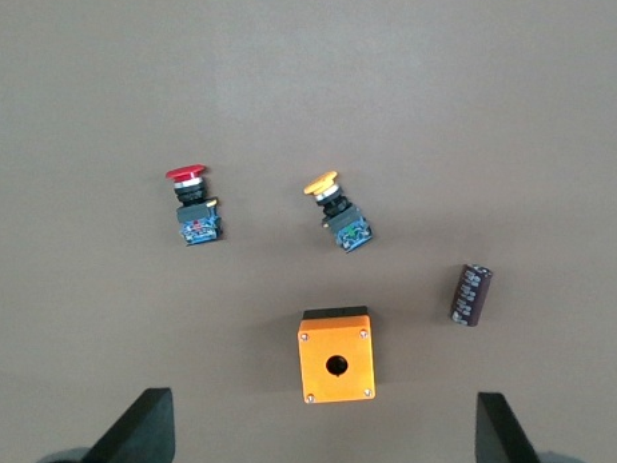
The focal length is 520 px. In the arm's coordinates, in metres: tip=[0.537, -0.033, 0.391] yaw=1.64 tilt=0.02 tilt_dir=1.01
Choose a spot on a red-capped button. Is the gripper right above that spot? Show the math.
Red-capped button: at (183, 174)
Going straight down, the gripper lands at: (343, 229)
Error right in the image ~ -0.159 m
Error up in the image ~ 0.058 m
Image right, in the arm's axes = (cos(yaw), sin(yaw)) = (cos(1.64), sin(1.64)) = (-0.069, 0.998)
Image up, in the arm's axes = (-sin(yaw), cos(yaw)) = (-0.998, -0.069)
Move = error right * image right + error up * image up = -0.159 * (-0.069, 0.998) + 0.058 * (-0.998, -0.069) = (-0.047, -0.163) m
Goal = tip + move = (0.537, -0.033) + (-0.047, -0.163) = (0.490, -0.196) m
Length of the move = sqrt((-0.047)**2 + (-0.163)**2) = 0.170 m
Lined up (within 0.02 m)? 0.170 >= 0.02, so no
